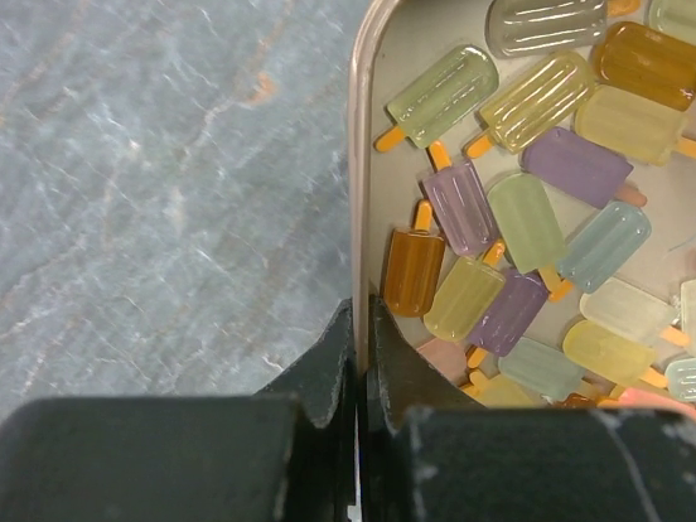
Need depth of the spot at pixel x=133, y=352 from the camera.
About 27.5 cm.

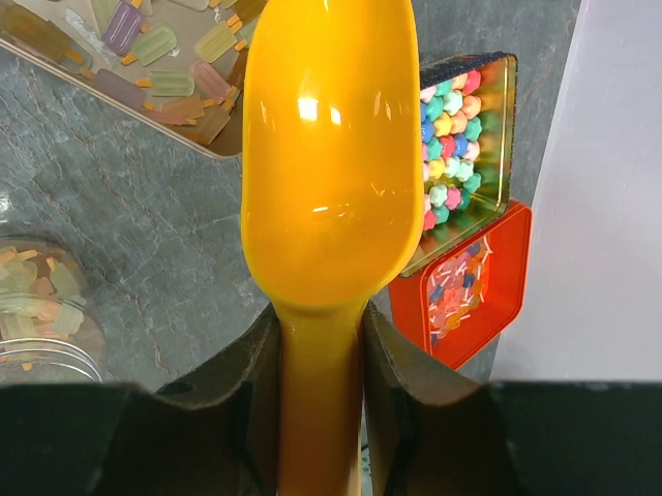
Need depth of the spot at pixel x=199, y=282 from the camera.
About 32.3 cm.

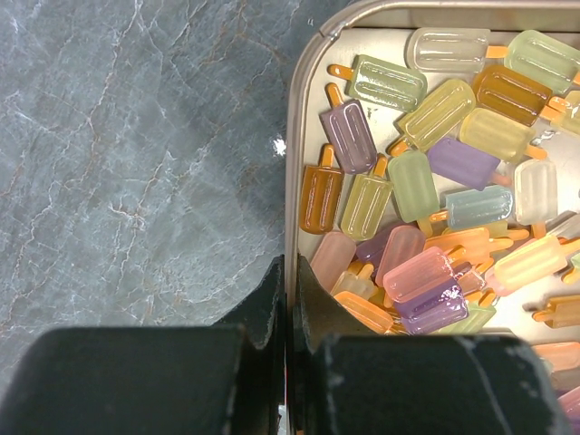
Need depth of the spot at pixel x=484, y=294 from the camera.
About 17.7 cm.

